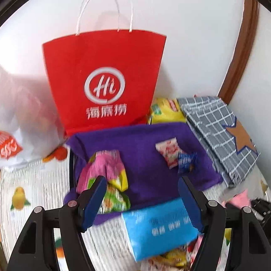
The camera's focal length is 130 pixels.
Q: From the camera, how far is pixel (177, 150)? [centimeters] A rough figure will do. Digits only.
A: 31
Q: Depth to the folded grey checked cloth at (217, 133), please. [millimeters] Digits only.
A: 375
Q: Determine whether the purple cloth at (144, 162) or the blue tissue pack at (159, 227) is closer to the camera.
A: blue tissue pack
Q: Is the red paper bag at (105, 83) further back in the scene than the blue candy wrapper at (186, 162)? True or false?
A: False
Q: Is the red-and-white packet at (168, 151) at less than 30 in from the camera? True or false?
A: True
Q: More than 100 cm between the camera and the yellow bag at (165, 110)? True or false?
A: False
